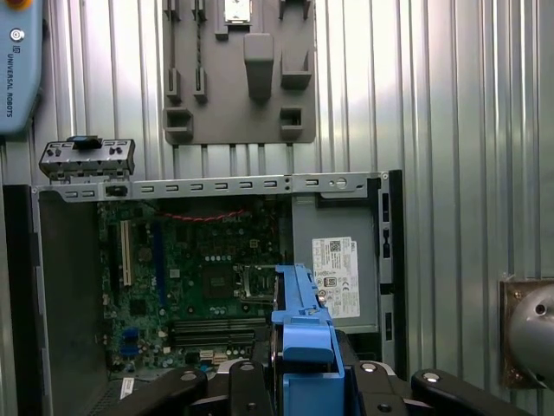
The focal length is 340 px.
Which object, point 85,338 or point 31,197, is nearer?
point 31,197

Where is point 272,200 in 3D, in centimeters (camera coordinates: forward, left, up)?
(46.1, 0.4, 1.9)

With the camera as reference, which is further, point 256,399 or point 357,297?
point 357,297

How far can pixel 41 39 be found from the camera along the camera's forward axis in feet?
1.454

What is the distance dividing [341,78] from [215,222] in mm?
266

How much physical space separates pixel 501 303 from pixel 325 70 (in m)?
0.419

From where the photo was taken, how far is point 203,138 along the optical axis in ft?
1.537

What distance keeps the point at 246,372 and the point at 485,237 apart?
494 mm

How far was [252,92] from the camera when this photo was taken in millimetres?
450

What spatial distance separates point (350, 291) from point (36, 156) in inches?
17.71

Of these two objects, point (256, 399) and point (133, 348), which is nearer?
point (256, 399)

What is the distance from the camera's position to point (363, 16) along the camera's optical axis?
479mm

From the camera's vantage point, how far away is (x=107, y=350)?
461 mm

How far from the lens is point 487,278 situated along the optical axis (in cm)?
49.2

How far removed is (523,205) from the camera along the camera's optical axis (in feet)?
1.611

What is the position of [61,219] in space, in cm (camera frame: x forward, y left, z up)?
(35.3, 22.3, -0.5)

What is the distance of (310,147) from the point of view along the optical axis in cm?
47.9

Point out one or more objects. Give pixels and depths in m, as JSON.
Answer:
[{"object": "disk", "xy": [303, 342], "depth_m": 0.116}]
